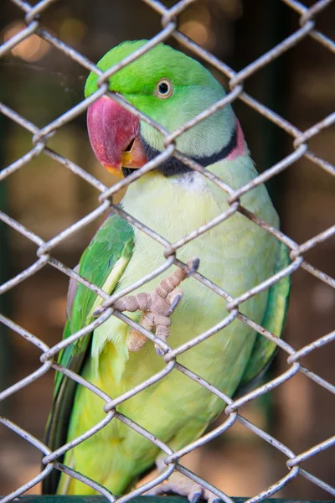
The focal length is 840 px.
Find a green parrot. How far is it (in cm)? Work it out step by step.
Pixel: (141, 255)
Opposite edges: (127, 490), (191, 60)
Apparent size = √((191 - 127)² + (490 - 60)²) = 435 px
Actual size ≈ 18.0 cm
Depth = focal length × actual size / apparent size = 840 × 18.0 / 435 = 34.8 cm
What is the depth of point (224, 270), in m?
0.341
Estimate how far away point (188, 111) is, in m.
0.342
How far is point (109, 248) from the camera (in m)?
0.352
